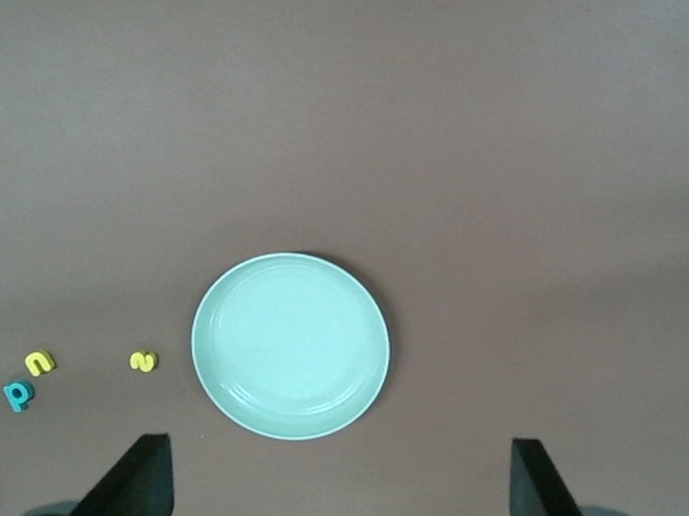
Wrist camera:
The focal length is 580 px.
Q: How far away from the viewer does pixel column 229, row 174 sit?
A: about 57 centimetres
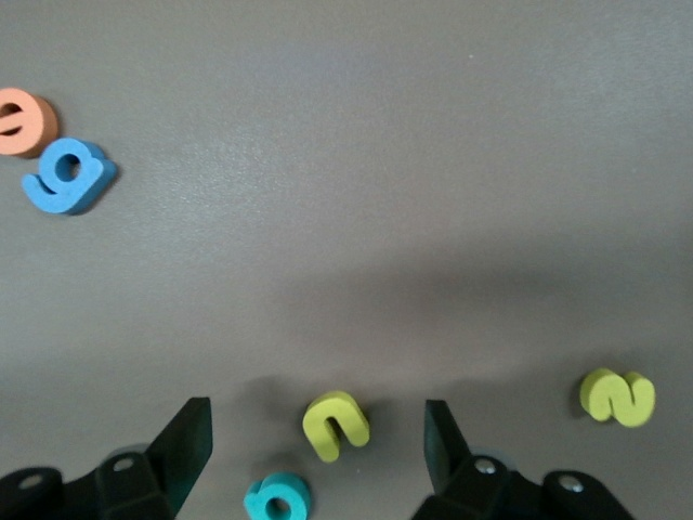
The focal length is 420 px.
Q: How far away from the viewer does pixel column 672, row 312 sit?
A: about 17 centimetres
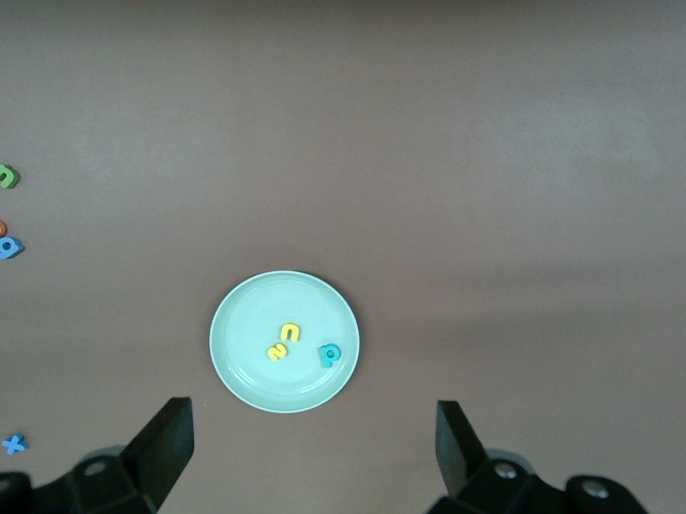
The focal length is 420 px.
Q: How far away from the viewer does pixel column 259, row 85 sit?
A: about 52 centimetres
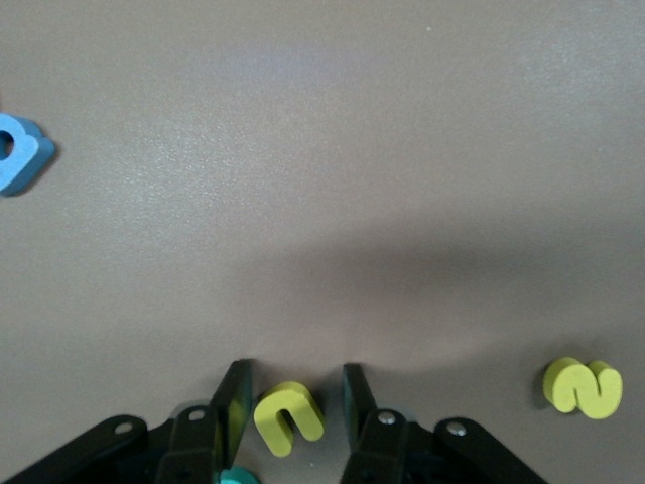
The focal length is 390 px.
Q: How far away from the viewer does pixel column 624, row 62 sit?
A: about 14 centimetres
